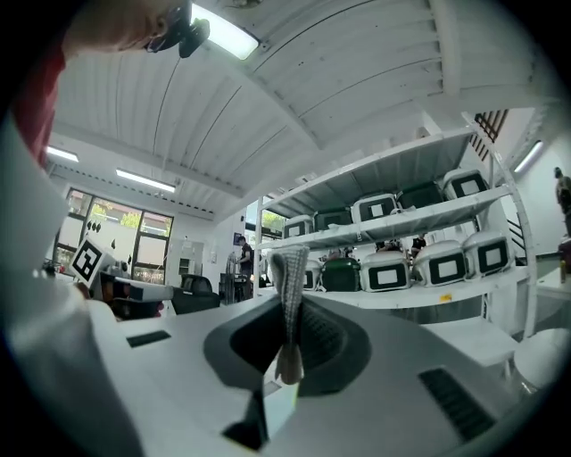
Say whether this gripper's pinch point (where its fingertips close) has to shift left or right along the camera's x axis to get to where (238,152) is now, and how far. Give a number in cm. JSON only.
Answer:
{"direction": "left", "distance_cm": 83.9}

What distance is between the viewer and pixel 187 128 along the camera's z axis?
1.380 m

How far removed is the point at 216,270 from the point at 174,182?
266.1 cm

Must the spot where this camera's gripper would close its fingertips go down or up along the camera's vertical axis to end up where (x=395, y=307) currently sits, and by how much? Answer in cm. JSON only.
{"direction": "down", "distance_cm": 34.8}

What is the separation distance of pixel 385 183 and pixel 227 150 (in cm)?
222.8

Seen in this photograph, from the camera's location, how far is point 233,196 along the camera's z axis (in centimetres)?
283.1

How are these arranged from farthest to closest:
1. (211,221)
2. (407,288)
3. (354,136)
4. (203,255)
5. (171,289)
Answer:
(211,221) > (203,255) > (354,136) > (171,289) > (407,288)

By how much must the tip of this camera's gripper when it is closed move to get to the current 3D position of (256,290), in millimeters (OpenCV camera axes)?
(-311, 557, 1070)

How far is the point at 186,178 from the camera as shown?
2.073m

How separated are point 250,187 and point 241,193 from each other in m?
0.263

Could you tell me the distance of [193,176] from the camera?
216.1cm

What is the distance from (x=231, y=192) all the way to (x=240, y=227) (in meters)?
2.254

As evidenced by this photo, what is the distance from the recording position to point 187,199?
10.628 ft

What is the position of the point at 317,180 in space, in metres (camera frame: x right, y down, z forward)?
(0.214, -0.359, 1.025)

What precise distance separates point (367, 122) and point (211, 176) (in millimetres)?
2873

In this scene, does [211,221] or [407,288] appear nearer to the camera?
[407,288]

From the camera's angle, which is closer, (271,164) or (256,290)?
(256,290)

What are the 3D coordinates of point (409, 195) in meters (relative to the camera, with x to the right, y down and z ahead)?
(0.748, -0.195, 0.673)

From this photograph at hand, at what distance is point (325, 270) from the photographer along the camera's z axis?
3.318ft

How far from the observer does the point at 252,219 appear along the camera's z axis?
5.499 m

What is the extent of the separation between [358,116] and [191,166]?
9.451ft

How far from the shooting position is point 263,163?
7.348 feet

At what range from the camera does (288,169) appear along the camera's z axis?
2107 millimetres

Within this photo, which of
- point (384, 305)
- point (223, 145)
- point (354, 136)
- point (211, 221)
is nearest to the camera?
point (384, 305)

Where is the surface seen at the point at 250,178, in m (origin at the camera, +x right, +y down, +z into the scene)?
(-0.827, -0.974, 2.632)

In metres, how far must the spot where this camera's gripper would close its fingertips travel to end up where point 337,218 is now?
0.951

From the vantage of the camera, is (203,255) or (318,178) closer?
(318,178)
